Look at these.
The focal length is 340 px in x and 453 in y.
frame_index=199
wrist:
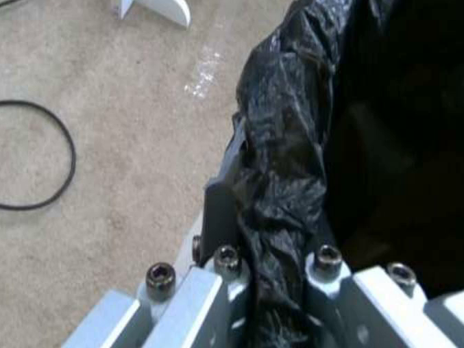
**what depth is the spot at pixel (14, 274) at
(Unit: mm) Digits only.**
496

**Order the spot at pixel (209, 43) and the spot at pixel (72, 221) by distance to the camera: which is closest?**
spot at pixel (72, 221)

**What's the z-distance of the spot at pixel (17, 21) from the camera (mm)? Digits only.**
701

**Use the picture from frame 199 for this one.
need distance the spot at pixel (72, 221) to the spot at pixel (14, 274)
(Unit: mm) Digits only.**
103

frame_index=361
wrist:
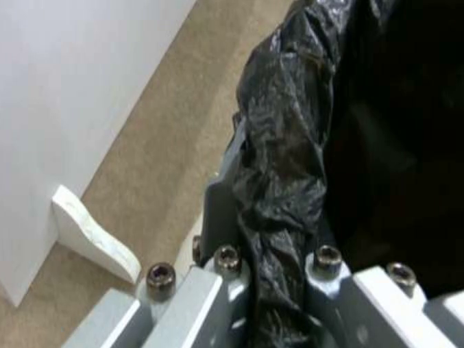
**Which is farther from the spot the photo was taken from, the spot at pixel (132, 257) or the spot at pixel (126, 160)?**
spot at pixel (126, 160)

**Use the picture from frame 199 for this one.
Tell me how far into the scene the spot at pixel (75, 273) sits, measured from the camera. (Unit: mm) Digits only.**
522

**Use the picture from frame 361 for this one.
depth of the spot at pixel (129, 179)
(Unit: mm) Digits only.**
635

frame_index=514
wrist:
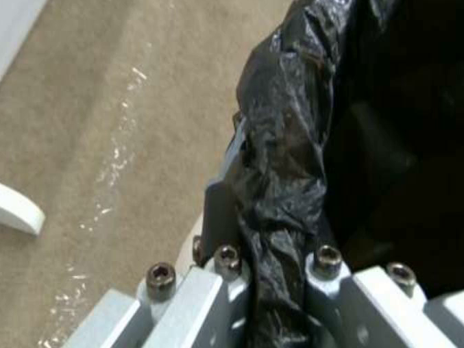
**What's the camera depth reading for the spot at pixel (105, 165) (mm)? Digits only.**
567

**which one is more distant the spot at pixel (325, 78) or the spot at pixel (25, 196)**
spot at pixel (25, 196)

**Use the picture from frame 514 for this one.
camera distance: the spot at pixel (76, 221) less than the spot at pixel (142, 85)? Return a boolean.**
True

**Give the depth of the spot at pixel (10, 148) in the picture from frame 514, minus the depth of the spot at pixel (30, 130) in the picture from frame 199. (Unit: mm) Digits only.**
-83

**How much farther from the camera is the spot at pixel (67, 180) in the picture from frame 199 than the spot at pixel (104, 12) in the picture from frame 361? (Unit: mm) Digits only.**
133

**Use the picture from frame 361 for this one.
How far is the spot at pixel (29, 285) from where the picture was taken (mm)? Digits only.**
494

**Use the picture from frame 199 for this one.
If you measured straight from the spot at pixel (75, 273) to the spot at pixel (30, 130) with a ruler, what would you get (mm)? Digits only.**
233

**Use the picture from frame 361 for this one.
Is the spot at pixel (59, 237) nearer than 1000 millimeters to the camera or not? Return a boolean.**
True

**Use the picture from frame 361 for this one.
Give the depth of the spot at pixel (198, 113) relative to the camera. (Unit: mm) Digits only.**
749

